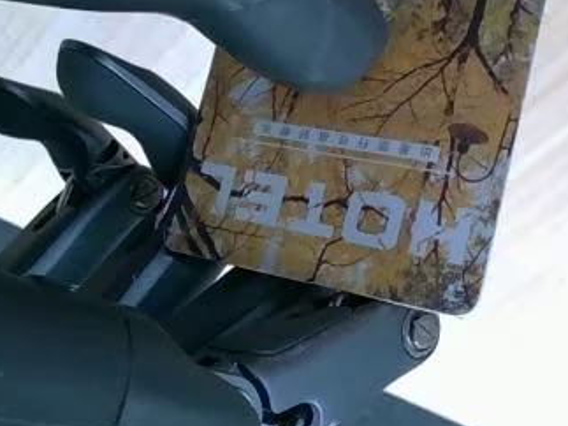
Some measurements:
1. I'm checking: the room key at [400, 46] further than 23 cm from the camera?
no
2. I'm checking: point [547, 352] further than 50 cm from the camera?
no
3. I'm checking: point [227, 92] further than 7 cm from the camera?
yes
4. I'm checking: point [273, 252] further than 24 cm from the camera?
no
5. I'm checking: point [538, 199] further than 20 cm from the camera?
yes
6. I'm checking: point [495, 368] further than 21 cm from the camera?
yes
